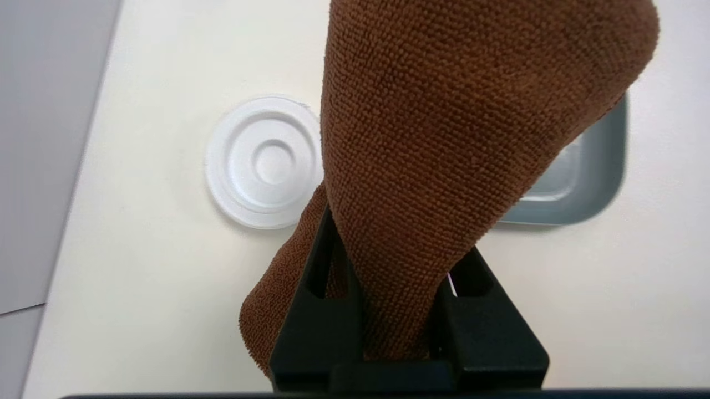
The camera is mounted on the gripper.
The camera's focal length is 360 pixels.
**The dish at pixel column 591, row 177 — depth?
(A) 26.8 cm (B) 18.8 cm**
(A) 26.8 cm

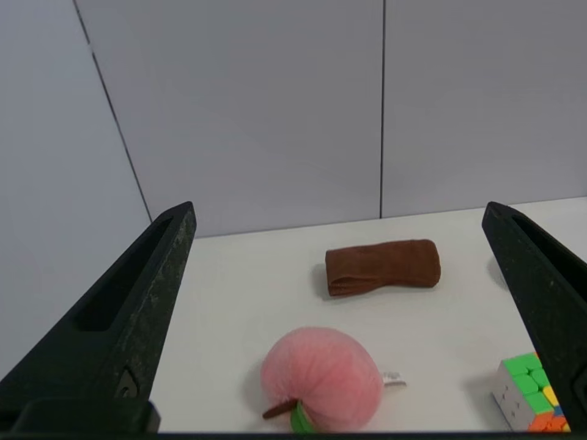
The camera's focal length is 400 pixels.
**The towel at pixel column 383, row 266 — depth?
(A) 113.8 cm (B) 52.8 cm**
(B) 52.8 cm

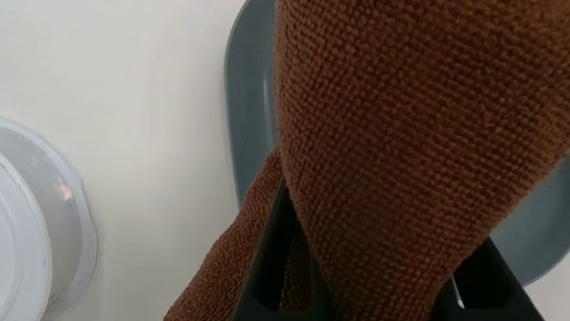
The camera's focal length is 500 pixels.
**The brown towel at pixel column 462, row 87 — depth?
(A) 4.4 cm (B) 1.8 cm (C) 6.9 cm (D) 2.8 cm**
(C) 6.9 cm

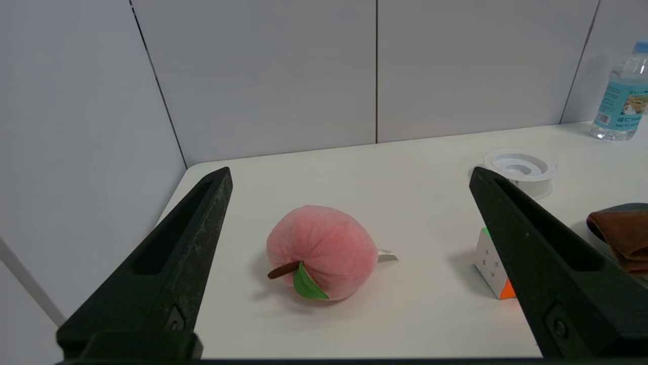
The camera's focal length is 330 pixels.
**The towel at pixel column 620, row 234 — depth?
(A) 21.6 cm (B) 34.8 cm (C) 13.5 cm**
(B) 34.8 cm

